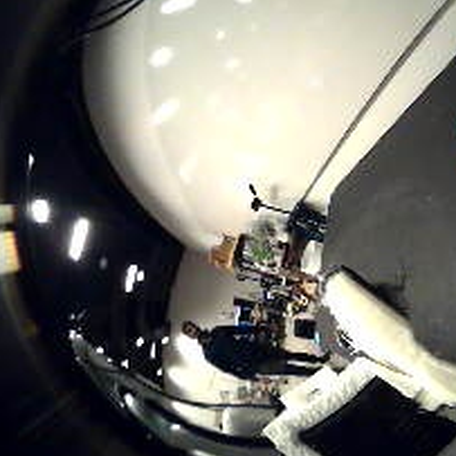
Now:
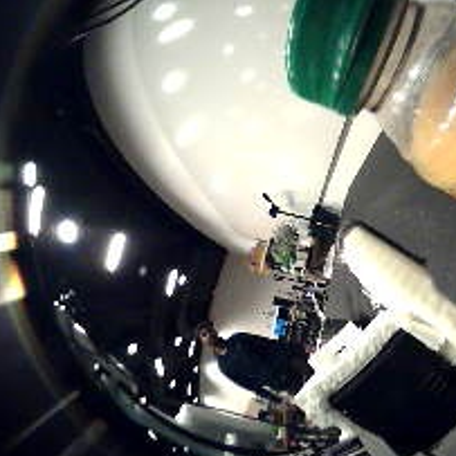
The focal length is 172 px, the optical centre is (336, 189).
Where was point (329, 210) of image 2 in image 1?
[310, 207]
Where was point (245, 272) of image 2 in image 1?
[208, 271]
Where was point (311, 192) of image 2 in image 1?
[296, 187]
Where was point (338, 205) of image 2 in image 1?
[320, 205]
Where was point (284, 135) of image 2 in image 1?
[286, 131]
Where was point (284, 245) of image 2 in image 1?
[259, 241]
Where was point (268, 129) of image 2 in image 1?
[272, 122]
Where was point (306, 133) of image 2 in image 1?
[309, 132]
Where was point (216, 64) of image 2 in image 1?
[238, 48]
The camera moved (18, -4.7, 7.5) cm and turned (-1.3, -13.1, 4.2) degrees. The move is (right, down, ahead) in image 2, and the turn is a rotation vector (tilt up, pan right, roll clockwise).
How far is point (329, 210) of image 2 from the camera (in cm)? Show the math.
In image 1: (310, 207)
Lens distortion: small
Corrected for the turn = (310, 207) rotated by (1.3, 13.1, -4.2) degrees = (351, 203)
Shift in x = 351 - 329 = 22 px
Pixels from centre = 351 - 336 = 15 px
Depth = (focal length * move right - pixels from centre * move ahead) / shift = (172 * 18 - 15 * 7.5) / 22 = (3096 - 112.5) / 22 = 2983.5 / 22 = 135.6 cm
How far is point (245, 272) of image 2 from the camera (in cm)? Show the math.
In image 1: (208, 271)
Lens distortion: too large to triangulate
Estimated depth ~ 536.4 cm
